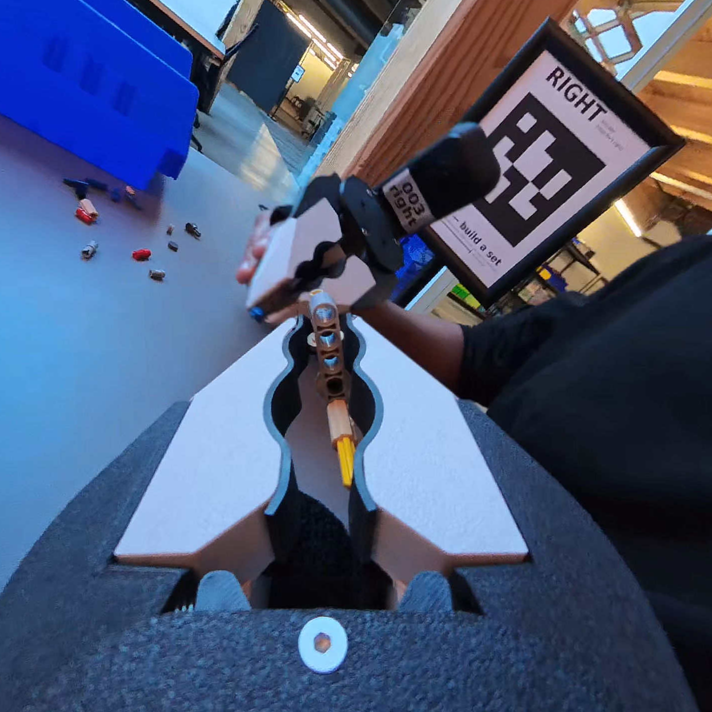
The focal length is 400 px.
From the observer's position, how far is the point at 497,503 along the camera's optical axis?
2.90 inches

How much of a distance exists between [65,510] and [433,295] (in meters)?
2.545

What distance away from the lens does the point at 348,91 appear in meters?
4.802

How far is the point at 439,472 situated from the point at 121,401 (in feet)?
0.538

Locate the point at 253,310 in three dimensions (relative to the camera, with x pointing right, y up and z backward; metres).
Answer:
(-0.051, 0.023, -0.196)

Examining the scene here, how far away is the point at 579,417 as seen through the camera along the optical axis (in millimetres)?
313

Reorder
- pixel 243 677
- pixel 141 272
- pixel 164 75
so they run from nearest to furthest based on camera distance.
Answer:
1. pixel 243 677
2. pixel 141 272
3. pixel 164 75

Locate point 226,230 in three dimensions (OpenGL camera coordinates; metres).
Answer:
(-0.141, 0.135, -0.425)

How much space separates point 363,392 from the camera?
103mm

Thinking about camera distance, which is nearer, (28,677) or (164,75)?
(28,677)

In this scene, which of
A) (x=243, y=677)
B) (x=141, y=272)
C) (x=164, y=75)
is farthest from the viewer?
(x=164, y=75)

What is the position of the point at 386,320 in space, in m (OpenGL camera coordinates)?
(0.029, 0.037, -0.420)

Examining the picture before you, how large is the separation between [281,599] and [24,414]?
0.129 meters

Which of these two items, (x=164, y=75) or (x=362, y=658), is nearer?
(x=362, y=658)

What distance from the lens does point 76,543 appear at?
0.061 meters

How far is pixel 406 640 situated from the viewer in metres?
0.050

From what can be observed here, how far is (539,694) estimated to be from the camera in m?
0.046

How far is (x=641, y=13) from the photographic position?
400.4cm

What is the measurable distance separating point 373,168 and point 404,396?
0.792 metres

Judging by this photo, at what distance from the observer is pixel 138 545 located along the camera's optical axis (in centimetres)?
6.2

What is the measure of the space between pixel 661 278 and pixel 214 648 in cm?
41.8

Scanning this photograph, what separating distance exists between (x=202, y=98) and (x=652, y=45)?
8.615 ft
